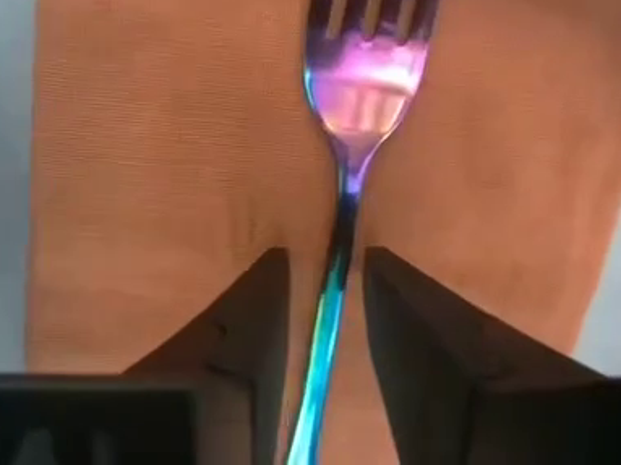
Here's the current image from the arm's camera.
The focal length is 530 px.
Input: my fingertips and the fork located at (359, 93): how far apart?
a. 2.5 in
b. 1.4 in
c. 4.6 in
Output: b.
